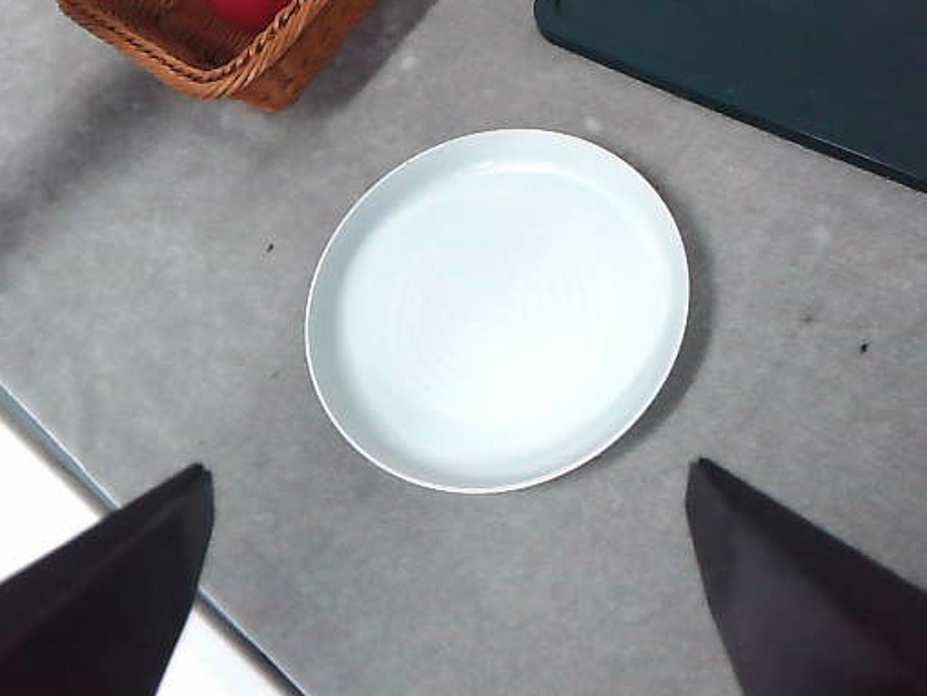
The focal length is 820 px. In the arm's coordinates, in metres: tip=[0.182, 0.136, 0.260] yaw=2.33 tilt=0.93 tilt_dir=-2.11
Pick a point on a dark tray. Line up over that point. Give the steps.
Dark tray: at (825, 0)
Where the gripper would land: (652, 656)
Gap right in the image: about 0.120 m
Gap up in the image: about 0.297 m
Image right, in the arm's axes = (cos(yaw), sin(yaw)) = (cos(2.33), sin(2.33)) = (-0.688, 0.725)
Image up, in the arm's axes = (-sin(yaw), cos(yaw)) = (-0.725, -0.688)
Move = gap right * image right + gap up * image up = 0.120 * (-0.688, 0.725) + 0.297 * (-0.725, -0.688) = (-0.298, -0.117) m
New position = tip + move = (0.182, 0.136) + (-0.298, -0.117) = (-0.116, 0.019) m
Length of the move = sqrt((-0.298)^2 + (-0.117)^2) = 0.320 m
Lined up before moving (within 0.02 m)? 0.320 >= 0.02, so no
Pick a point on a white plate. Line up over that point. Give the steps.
White plate: at (501, 288)
Where the gripper would land: (652, 656)
Gap right in the image: about -0.053 m
Gap up in the image: about 0.165 m
Image right, in the arm's axes = (cos(yaw), sin(yaw)) = (cos(2.33), sin(2.33)) = (-0.688, 0.725)
Image up, in the arm's axes = (-sin(yaw), cos(yaw)) = (-0.725, -0.688)
Move = gap right * image right + gap up * image up = -0.053 * (-0.688, 0.725) + 0.165 * (-0.725, -0.688) = (-0.083, -0.152) m
New position = tip + move = (0.182, 0.136) + (-0.083, -0.152) = (0.099, -0.016) m
Length of the move = sqrt((-0.083)^2 + (-0.152)^2) = 0.173 m
Lined up before moving (within 0.02 m)? 0.173 >= 0.02, so no
